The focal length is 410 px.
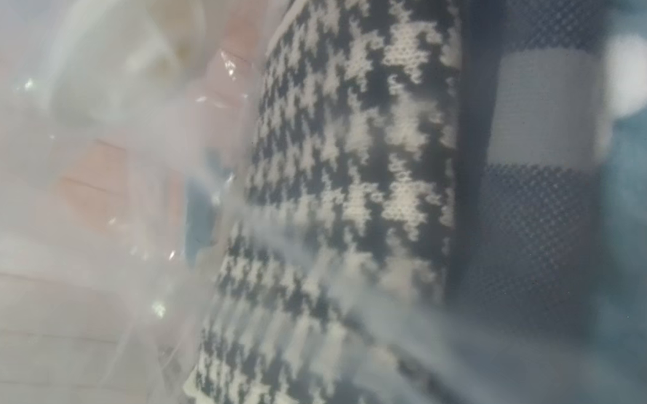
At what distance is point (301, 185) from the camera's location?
0.672 feet

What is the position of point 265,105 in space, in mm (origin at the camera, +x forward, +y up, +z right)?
(273, 55, -36)

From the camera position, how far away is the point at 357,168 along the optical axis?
0.160 metres

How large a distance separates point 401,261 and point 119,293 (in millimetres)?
593

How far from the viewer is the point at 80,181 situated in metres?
0.598

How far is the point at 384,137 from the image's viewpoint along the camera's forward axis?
15.0 cm

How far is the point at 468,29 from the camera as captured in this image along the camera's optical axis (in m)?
0.148

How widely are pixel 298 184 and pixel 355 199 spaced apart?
0.053m

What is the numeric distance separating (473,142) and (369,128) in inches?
1.49

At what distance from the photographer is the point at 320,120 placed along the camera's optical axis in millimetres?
193

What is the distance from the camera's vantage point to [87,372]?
597 millimetres

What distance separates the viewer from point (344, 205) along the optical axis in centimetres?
16.7

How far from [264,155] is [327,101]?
7.8cm

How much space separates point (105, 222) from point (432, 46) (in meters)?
0.592

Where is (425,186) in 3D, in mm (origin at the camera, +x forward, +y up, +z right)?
(140, 4, 34)

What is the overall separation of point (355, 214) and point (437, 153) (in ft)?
0.130

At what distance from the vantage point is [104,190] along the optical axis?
2.010 feet

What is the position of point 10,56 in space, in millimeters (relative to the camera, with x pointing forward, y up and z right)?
(554, 164, -388)
